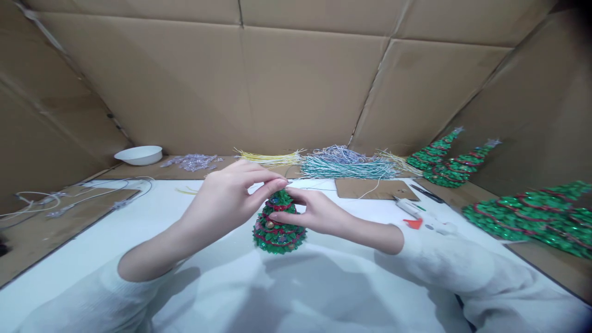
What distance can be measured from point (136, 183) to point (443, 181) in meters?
0.898

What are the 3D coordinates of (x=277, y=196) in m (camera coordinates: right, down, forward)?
(-0.022, 0.051, 0.192)

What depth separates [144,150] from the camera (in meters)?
0.491

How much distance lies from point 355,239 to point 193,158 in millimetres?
580

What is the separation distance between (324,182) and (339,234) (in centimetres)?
27.6

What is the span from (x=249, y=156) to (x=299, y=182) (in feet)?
0.778

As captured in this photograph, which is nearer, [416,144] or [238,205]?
[238,205]

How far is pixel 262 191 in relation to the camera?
157mm

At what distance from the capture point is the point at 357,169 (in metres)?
0.469

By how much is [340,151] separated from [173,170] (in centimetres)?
55.9

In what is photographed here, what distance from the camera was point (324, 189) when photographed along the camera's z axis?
414 mm

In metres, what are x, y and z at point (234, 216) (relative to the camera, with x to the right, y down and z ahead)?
(-0.054, 0.058, 0.130)

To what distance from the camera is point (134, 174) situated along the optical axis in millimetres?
439

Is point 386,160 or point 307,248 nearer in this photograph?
point 307,248

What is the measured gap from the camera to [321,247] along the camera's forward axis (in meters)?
0.268

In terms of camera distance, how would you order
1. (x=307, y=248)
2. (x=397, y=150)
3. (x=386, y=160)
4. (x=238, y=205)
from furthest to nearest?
(x=397, y=150) → (x=386, y=160) → (x=307, y=248) → (x=238, y=205)

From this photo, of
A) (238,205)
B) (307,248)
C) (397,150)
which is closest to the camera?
(238,205)

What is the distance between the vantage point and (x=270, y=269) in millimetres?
237

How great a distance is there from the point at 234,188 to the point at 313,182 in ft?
1.090

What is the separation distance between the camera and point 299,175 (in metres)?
0.462

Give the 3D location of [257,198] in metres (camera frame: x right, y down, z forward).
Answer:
(-0.038, 0.042, 0.147)

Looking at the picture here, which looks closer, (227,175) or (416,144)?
(227,175)

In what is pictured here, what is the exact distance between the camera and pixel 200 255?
250 mm
